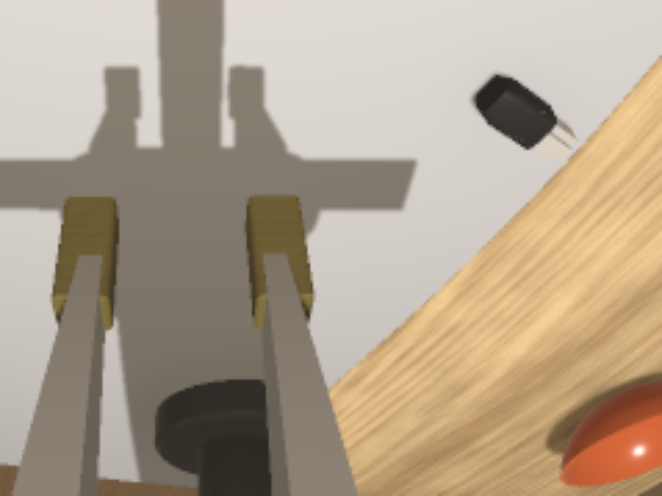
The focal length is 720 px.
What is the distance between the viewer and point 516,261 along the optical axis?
0.305m

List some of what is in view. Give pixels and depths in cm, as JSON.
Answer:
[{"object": "plug", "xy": [524, 117], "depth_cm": 22.4}, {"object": "bowl", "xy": [641, 439], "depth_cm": 47.3}]

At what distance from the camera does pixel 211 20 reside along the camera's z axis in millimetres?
195

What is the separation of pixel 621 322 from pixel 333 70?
23.5 centimetres

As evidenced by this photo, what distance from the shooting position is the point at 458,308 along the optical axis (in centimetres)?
32.8

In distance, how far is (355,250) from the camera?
28.5 centimetres

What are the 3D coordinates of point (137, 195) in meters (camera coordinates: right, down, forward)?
(-0.068, -0.018, 0.246)

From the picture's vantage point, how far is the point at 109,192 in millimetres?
243

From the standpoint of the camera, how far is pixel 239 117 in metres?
0.225

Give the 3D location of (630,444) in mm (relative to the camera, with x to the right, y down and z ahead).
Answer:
(216, 142, 475)

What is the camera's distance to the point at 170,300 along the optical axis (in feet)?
0.974

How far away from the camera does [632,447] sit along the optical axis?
47.4 centimetres
